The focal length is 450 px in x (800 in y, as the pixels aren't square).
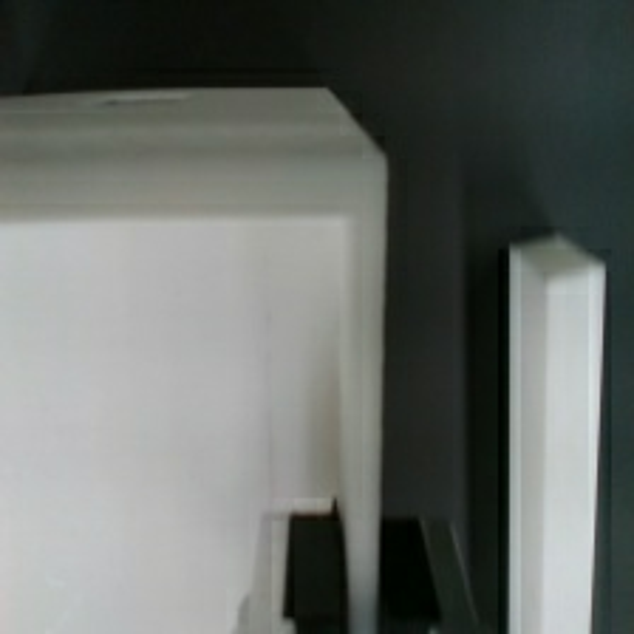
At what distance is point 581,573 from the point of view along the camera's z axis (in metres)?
0.175

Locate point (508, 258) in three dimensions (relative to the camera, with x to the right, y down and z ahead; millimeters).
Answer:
(77, -12, 186)

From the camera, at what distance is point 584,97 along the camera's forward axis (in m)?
0.177

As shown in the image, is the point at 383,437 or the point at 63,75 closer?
the point at 63,75

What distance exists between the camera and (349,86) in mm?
171

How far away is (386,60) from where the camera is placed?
0.171 m

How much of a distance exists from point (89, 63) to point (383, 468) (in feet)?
0.489

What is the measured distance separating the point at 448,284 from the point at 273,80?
8.5 centimetres

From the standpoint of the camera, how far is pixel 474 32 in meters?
0.171

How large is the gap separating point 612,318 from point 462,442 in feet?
0.229

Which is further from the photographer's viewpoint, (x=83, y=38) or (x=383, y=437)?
(x=383, y=437)

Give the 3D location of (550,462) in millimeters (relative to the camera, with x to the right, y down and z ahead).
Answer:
(87, 32, 170)

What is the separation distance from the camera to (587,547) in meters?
0.174

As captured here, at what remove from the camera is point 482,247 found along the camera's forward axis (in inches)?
7.26

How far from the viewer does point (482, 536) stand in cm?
20.6

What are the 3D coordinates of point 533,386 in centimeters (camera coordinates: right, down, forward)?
(8.3, 1.6, 17.5)

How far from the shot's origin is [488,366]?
19.3 cm

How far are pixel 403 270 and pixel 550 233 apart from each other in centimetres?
6.1

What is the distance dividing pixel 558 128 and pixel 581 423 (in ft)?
0.214

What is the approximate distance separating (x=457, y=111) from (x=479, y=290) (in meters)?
0.043
